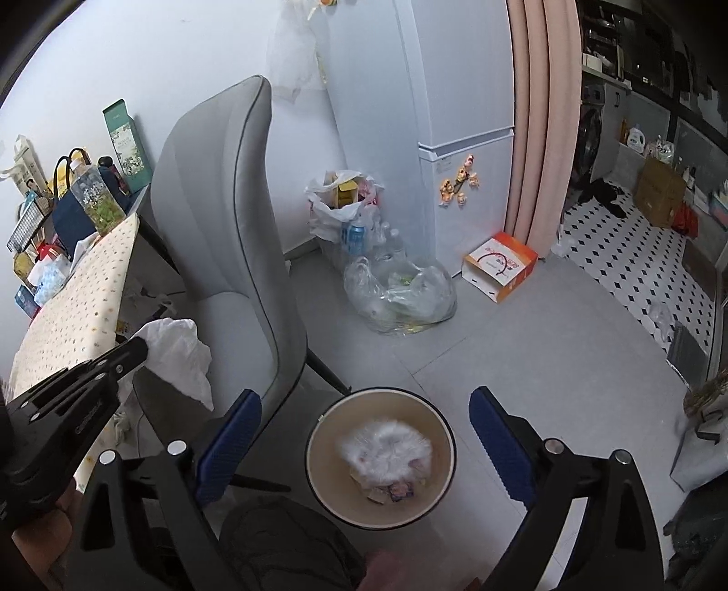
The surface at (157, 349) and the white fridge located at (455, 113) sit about 0.830 meters from each other.
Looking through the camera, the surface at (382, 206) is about 1.061 meters away.
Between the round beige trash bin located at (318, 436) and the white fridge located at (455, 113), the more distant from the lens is the white fridge.
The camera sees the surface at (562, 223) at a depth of 1.135 meters.
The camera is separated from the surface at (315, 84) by 0.772 meters.
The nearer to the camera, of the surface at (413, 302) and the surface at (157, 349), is the surface at (157, 349).
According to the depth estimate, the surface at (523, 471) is 0.064 meters from the camera.
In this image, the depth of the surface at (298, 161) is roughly 1.031 meters.
